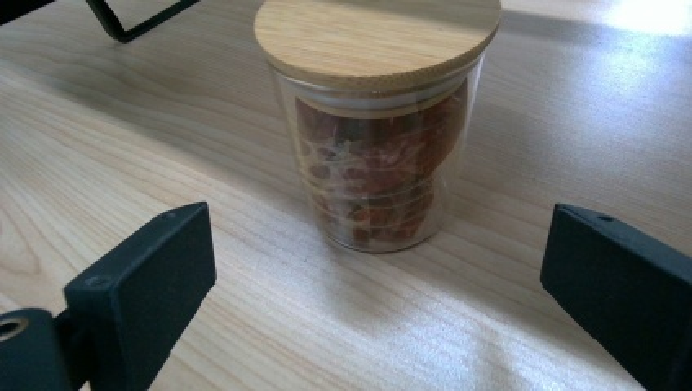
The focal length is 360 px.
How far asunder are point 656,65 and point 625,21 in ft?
0.163

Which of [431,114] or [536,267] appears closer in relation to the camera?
[431,114]

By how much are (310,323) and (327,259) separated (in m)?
0.025

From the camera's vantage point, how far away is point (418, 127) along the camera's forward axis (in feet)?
0.307

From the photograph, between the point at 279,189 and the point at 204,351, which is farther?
the point at 279,189

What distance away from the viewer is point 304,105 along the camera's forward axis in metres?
0.091

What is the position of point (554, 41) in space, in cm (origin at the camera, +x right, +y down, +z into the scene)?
(12.9, -9.6, 21.6)

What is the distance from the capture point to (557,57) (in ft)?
0.675

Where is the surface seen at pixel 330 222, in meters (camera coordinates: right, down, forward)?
(-0.005, 0.009, 0.132)

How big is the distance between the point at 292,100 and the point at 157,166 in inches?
4.82

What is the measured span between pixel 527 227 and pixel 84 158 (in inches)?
8.80

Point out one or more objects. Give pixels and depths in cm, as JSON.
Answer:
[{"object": "jar", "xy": [376, 123], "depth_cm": 8.9}]

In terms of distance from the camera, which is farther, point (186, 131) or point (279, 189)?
point (186, 131)

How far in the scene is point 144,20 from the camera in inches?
11.33

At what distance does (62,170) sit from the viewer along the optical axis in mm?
188

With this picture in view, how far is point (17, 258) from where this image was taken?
155 millimetres

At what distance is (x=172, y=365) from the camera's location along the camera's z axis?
0.121 meters

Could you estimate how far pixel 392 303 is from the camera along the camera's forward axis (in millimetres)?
126
